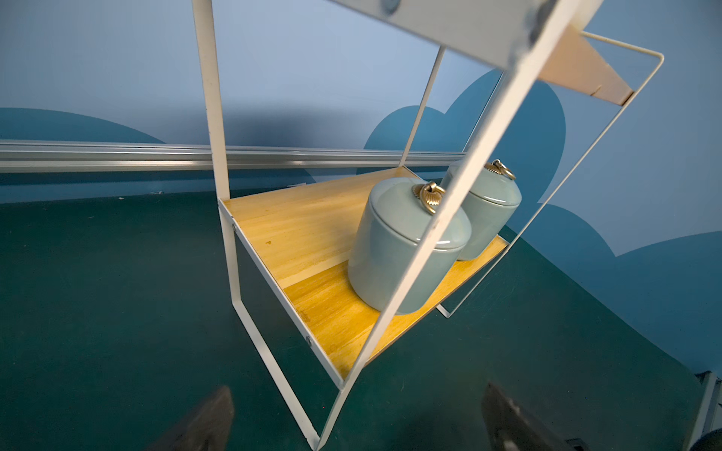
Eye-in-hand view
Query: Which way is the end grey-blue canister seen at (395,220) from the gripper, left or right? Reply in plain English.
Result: Right for the end grey-blue canister seen at (395,220).
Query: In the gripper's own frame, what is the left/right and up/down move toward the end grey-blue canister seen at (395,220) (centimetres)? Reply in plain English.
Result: Move 2.4 centimetres right and 2.8 centimetres up.
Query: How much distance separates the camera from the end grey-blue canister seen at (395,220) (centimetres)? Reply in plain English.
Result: Looks like 15.7 centimetres.
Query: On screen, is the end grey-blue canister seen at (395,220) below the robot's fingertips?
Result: No.
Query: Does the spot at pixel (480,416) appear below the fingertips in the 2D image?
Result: Yes.
